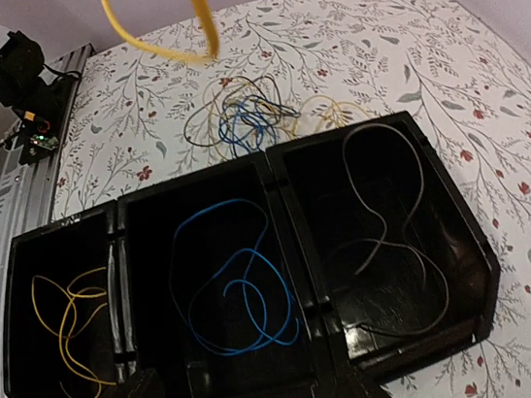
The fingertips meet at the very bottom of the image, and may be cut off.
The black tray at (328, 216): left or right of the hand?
Right.
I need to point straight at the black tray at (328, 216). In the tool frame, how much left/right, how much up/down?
7.5 cm to the right, 3.4 cm down.
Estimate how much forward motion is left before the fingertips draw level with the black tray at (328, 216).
19.3 cm.
